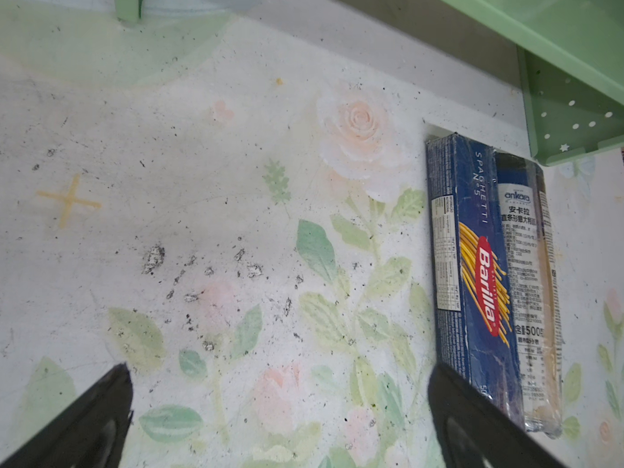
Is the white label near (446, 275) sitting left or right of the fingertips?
Right.
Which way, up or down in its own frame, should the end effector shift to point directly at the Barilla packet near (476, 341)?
Down.
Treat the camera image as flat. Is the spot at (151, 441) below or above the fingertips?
Below.
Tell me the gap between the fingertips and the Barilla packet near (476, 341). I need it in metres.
Around 0.233 m.
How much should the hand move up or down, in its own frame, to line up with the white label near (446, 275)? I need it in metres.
Down by 0.081 m.
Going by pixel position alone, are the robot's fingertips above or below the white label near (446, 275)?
Below.
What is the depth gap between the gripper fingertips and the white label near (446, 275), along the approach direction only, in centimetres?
Around 15.5 cm.
